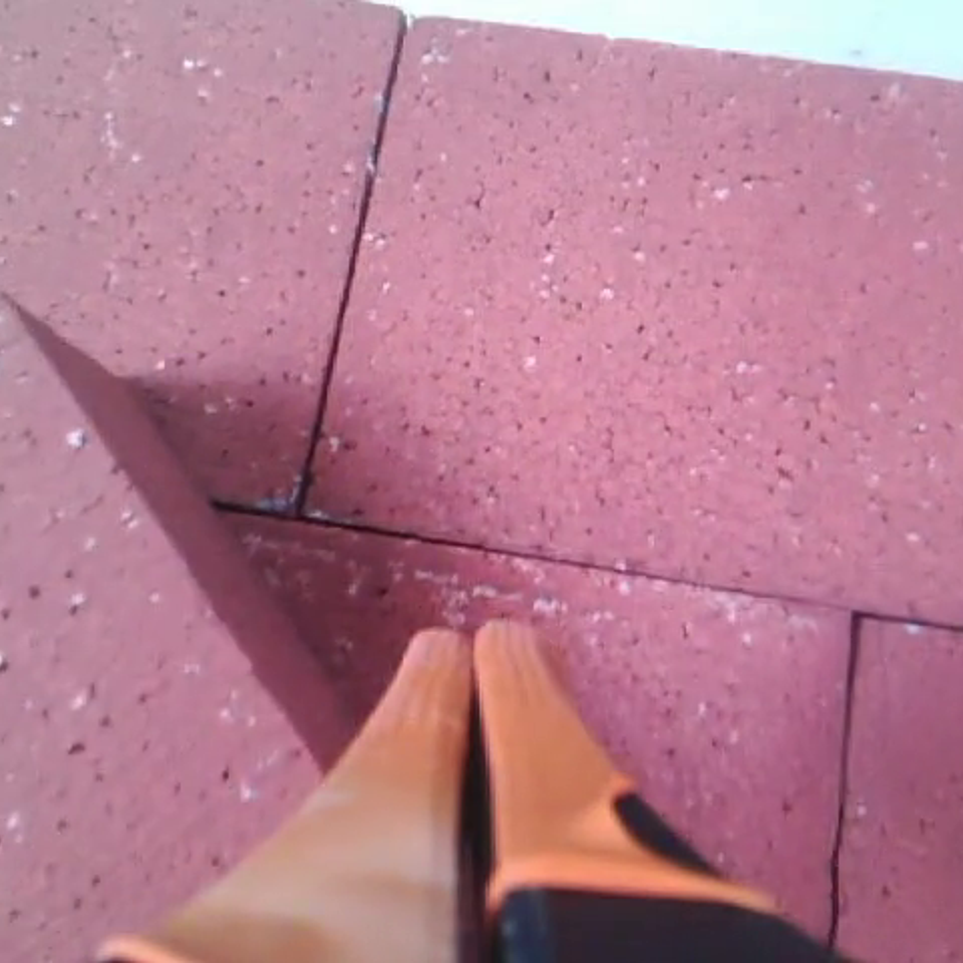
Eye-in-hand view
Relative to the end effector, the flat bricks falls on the right.
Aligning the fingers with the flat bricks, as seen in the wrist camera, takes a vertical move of 1.9 centimeters up.
